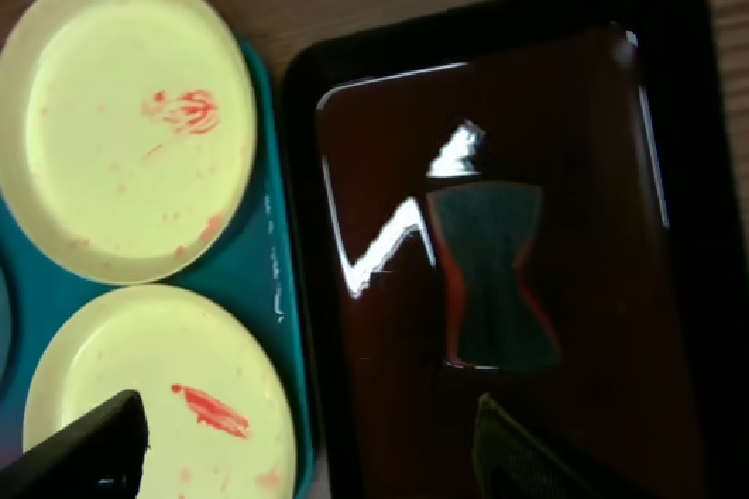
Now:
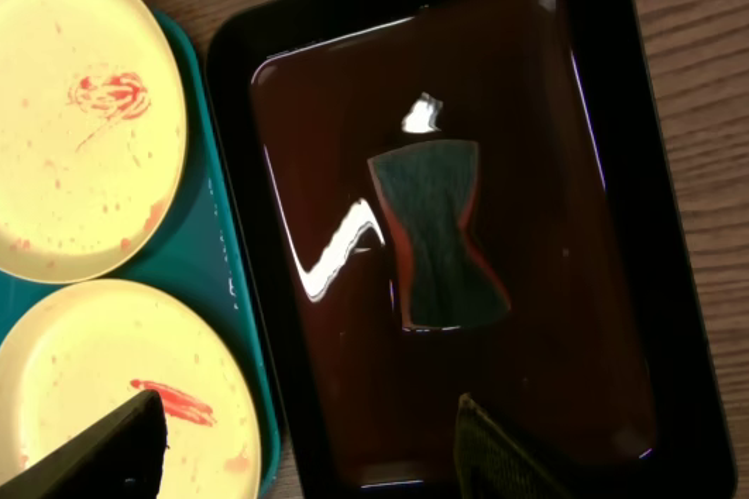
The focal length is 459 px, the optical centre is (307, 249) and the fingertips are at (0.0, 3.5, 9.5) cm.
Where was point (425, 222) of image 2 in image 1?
[482, 261]
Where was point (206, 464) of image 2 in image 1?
[237, 476]
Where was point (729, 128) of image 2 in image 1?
out of view
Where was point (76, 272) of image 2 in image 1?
[131, 275]
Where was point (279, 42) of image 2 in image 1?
[349, 73]
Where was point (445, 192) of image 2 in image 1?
[504, 233]
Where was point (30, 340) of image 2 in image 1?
[80, 335]
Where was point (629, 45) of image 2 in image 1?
[708, 102]
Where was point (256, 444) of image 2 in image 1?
[290, 464]
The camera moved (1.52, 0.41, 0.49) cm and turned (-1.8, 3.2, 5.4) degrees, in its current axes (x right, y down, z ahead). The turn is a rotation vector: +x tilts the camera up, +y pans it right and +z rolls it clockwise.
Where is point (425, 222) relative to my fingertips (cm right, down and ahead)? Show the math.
In image 1: (482, 261)
Lens distortion: small
Without the rotation = (482, 261) rotated by (1.8, -3.2, -5.4) degrees = (453, 231)
Parallax in x = 453 - 425 = 28 px
Pixels from centre = 453 - 307 = 146 px
Depth = (focal length * move right - pixels from centre * move ahead) / parallax = (459 * 1.52 - 146 * 0.49) / 28 = (697.68 - 71.54) / 28 = 626.14 / 28 = 22.4 cm
Right of the camera = (x - centre x) * depth / focal length = (425 - 307) * 22.4 / 459 = 5.8 cm
Down from the camera = (y - centre y) * depth / focal length = (222 - 249) * 22.4 / 459 = -1.3 cm
Offset = (right, down, depth) - fingertips = (5.8, -1.3, 22.4) - (0.0, 3.5, 9.5) = (5.8, -4.8, 12.9) cm
If I closed now, would that point be between the fingertips? no
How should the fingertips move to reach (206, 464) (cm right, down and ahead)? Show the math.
In image 1: (237, 476)
Lens distortion: small
Without the rotation = (237, 476) rotated by (1.8, -3.2, -5.4) degrees = (233, 467)
Parallax in x = 233 - 206 = 27 px
Pixels from centre = 233 - 307 = -74 px
Depth = (focal length * move right - pixels from centre * move ahead) / parallax = (459 * 1.52 - (-74) * 0.49) / 27 = (697.68 - (-36.26)) / 27 = 733.94 / 27 = 27.2 cm
Right of the camera: about -6.0 cm
Down from the camera: about 12.9 cm
Offset = (right, down, depth) - fingertips = (-6.0, 12.9, 27.2) - (0.0, 3.5, 9.5) = (-6.0, 9.4, 17.7) cm
If I closed now, would that point be between the fingertips? no
